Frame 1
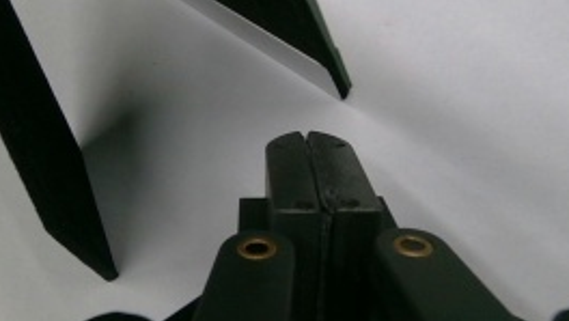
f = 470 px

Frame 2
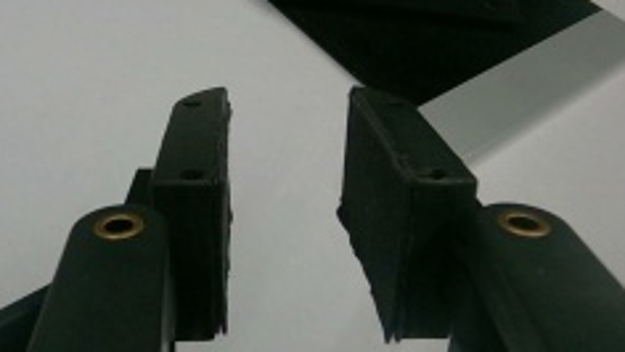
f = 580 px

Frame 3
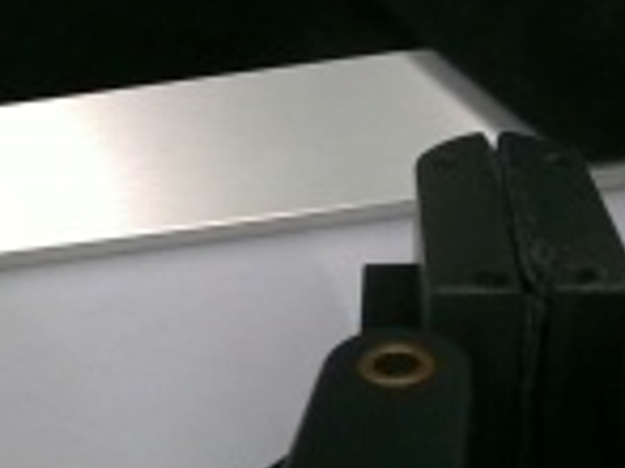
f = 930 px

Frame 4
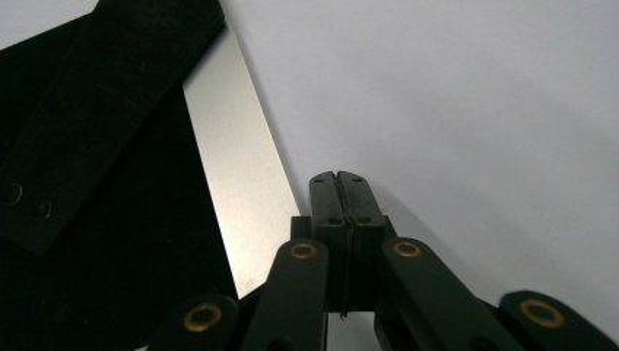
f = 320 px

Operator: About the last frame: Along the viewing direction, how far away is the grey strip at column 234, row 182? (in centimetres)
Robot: 13
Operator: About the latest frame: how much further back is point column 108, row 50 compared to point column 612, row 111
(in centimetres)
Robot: 4
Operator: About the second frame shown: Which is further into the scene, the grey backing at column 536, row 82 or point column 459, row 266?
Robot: grey backing at column 536, row 82
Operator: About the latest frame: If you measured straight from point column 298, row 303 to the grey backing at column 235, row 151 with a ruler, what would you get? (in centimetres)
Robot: 9
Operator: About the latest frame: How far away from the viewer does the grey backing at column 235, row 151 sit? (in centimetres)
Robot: 13
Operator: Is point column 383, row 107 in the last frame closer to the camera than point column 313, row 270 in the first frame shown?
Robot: no
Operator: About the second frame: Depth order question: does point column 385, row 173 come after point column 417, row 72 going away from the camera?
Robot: no
